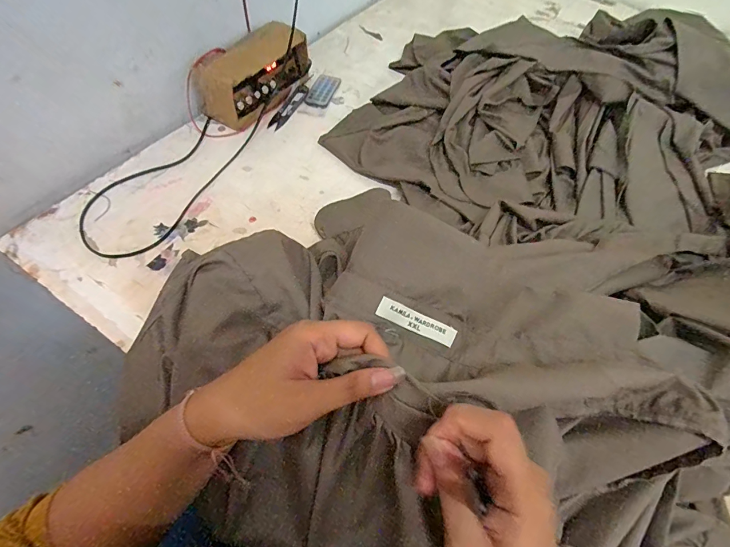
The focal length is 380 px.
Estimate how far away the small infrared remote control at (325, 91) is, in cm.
65.2
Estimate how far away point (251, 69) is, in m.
0.560
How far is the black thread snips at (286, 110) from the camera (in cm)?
62.0
